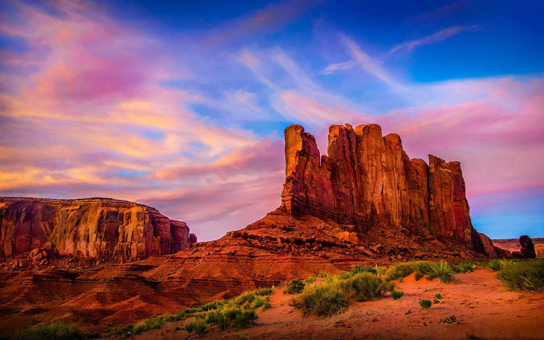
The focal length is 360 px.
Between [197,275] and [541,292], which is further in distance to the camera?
[197,275]

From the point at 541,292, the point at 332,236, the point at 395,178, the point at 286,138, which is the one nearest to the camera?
the point at 541,292

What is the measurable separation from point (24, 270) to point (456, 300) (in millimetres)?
84799

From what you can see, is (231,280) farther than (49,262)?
No

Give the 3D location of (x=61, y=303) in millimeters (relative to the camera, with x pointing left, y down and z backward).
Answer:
(21578, 13644, -36750)

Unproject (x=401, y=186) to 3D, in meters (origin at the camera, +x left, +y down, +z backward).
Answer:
(-27.89, 3.46, -77.44)

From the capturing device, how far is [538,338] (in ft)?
25.3

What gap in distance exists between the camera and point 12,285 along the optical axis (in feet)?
135

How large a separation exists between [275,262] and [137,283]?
607 inches

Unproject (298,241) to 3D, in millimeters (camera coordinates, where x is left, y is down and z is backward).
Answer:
(-3484, 9447, -47125)

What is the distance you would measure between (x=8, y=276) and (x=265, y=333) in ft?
153

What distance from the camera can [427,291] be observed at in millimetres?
15398

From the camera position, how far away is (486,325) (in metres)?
9.05

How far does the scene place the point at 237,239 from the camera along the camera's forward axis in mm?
47375

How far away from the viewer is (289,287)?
893 inches

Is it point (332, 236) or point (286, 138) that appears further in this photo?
point (286, 138)

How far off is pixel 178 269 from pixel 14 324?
20.6m

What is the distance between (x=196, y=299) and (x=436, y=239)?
181 feet

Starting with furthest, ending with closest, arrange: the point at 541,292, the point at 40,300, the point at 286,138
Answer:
the point at 286,138, the point at 40,300, the point at 541,292

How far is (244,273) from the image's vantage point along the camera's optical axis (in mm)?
39719

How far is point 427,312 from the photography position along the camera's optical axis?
11258 mm

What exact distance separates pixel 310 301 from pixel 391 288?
3.58 meters

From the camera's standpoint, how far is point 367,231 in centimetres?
6381
